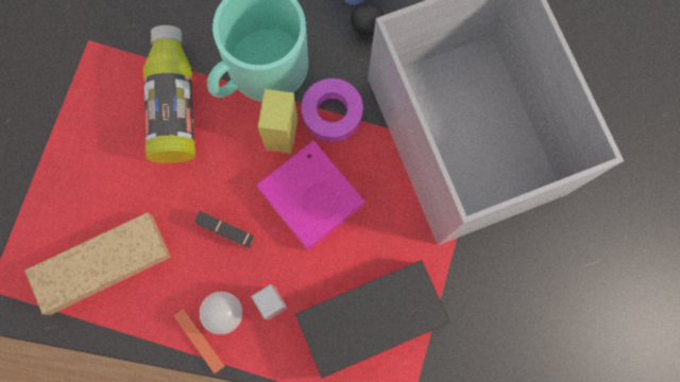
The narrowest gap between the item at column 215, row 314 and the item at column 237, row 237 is 5 cm.
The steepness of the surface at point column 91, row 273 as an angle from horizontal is 0 deg.
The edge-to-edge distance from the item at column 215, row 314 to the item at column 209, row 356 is 1 cm.
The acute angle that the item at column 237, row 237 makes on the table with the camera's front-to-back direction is 68 deg.
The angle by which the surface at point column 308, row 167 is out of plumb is 90 deg.
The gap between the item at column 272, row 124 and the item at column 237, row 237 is 9 cm.
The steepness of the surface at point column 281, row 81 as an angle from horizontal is 90 deg.
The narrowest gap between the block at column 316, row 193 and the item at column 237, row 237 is 3 cm.
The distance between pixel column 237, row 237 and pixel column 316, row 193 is 9 cm.
